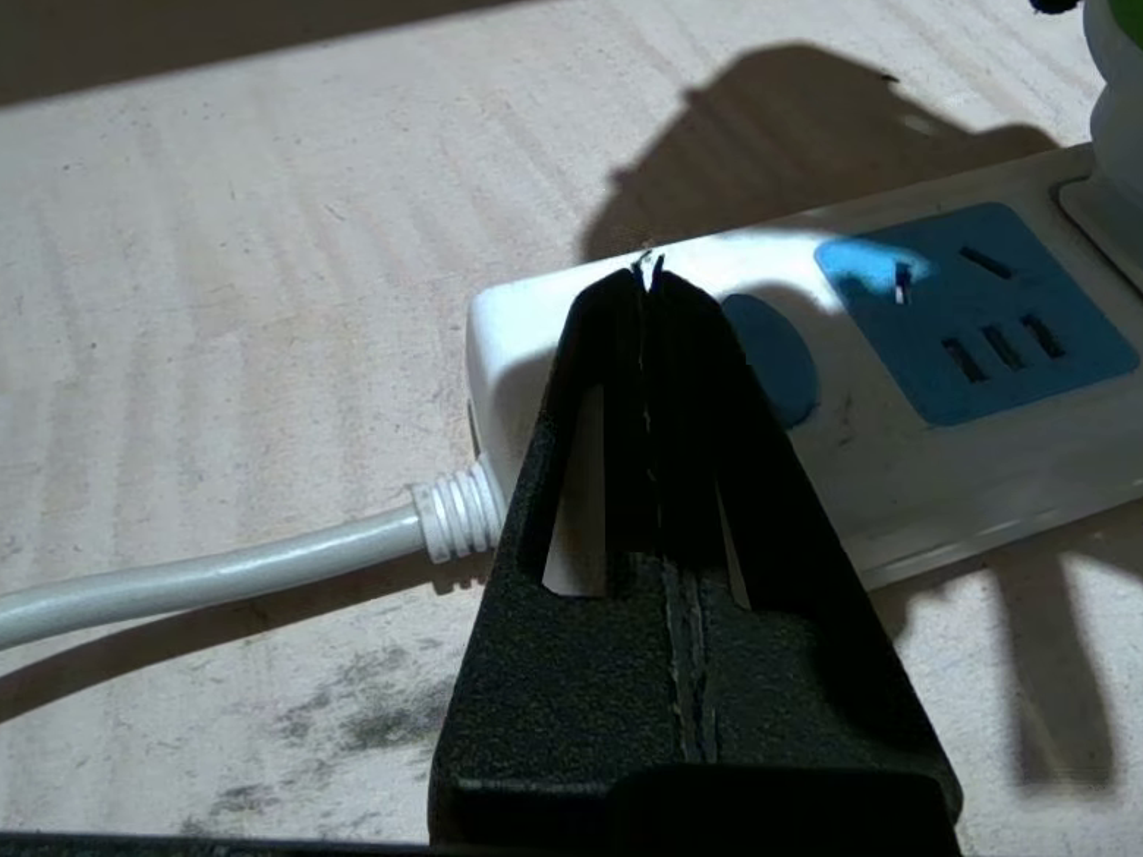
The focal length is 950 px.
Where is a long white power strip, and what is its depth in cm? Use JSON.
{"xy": [945, 473], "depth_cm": 12.2}
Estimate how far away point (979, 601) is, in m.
0.137
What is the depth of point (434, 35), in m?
0.207
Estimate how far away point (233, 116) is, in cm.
18.8
